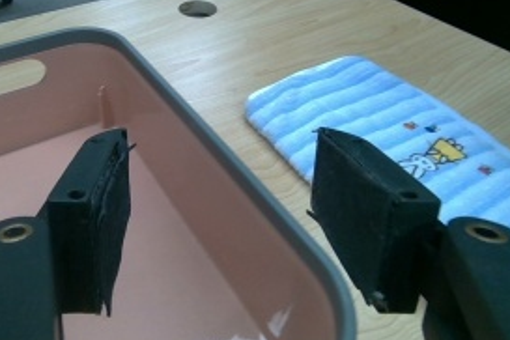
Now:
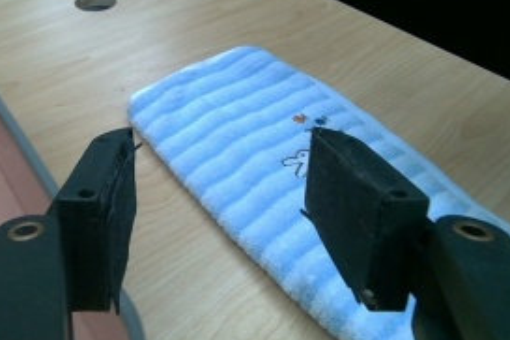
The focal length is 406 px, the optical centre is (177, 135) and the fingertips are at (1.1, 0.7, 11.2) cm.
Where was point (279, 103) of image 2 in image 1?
[388, 110]
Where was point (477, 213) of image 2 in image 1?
out of view
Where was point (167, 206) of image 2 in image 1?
[289, 195]
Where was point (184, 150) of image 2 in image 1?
[302, 147]
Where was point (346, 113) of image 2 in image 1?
[455, 123]
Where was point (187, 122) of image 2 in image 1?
[303, 122]
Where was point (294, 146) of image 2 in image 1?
[406, 150]
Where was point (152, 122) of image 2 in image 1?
[271, 120]
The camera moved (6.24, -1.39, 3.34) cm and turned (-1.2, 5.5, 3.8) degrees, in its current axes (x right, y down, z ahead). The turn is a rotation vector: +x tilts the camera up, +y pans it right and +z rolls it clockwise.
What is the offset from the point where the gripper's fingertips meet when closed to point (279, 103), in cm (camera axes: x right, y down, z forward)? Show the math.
Match in image 1: (388, 110)
Lens distortion: small
Corrected for the turn = (388, 110) rotated by (1.2, -5.5, -3.8) degrees = (339, 91)
Parallax in x = 339 - 279 = 60 px
Pixels from centre = 339 - 177 = 162 px
Depth = (focal length * move right - pixels from centre * move ahead) / parallax = (406 * 6.24 - 162 * 3.34) / 60 = (2533.44 - 541.08) / 60 = 1992.36 / 60 = 33.2 cm
Right of the camera = (x - centre x) * depth / focal length = (279 - 177) * 33.2 / 406 = 8.3 cm
Down from the camera = (y - centre y) * depth / focal length = (103 - 135) * 33.2 / 406 = -2.6 cm
From the fingertips = (right, down, depth) - fingertips = (8.3, -2.6, 33.2) - (1.1, 0.7, 11.2) = (7.2, -3.3, 22.0) cm
Is that point where the fingertips would close? no
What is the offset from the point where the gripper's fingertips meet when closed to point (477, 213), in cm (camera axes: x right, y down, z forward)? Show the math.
Match in image 1: out of view, so can't triangulate
Estimated depth ≈ 25.8 cm
Right of the camera ≈ 19.3 cm
Down from the camera ≈ 5.1 cm
From the fingertips = (right, down, depth) - fingertips = (19.3, 5.1, 25.8) - (1.1, 0.7, 11.2) = (18.2, 4.4, 14.6) cm
Is that point where the fingertips would close? no
